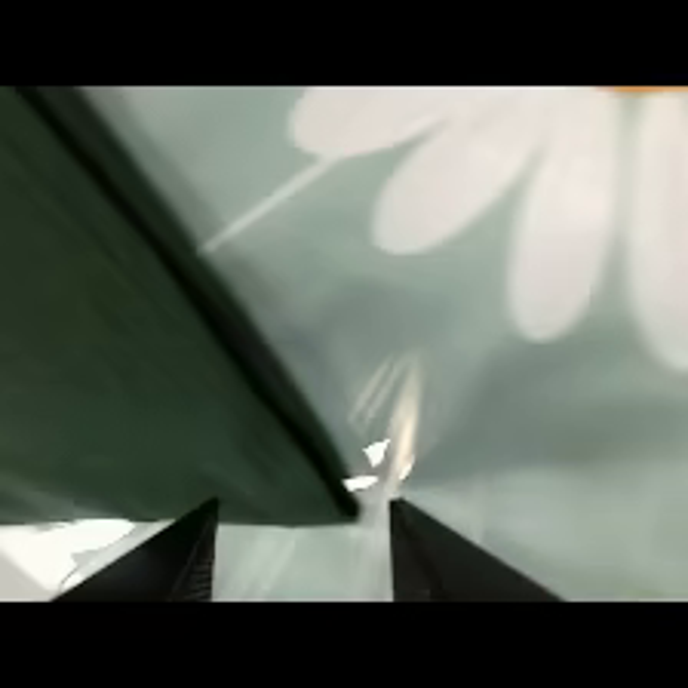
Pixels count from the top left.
Q: Could you work out the distance between the surface at <606, 164> and the surface at <483, 155>?
a. 4cm
b. 2cm
A: b
Q: In the actual world, the surface at <615, 164> is how far from the surface at <219, 216>?
a. 4cm
b. 8cm
A: b
Q: For this photo, is the surface at <615, 164> or the surface at <219, 216> closer to the camera?
a. the surface at <615, 164>
b. the surface at <219, 216>
A: a
Q: Depth of the surface at <606, 164> from the viewer?
a. 53cm
b. 5cm
c. 24cm
d. 11cm
A: d
Q: Report the depth value at the surface at <238, 109>.
a. 8cm
b. 13cm
c. 5cm
d. 3cm
A: b
Q: I'm checking: the surface at <299, 290> further than 11cm from the camera?
a. No
b. Yes
A: b
Q: distance from camera to the surface at <520, 302>?
a. 13cm
b. 28cm
A: a
